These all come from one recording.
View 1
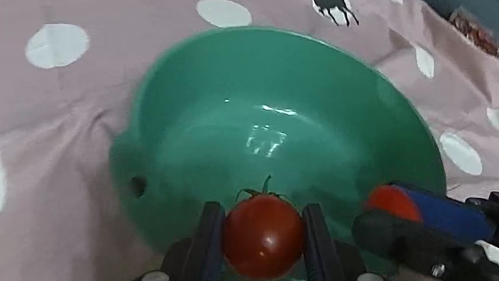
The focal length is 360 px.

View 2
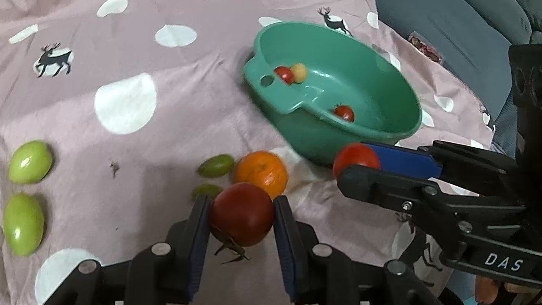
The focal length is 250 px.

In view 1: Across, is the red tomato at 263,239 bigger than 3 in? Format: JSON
{"value": false}

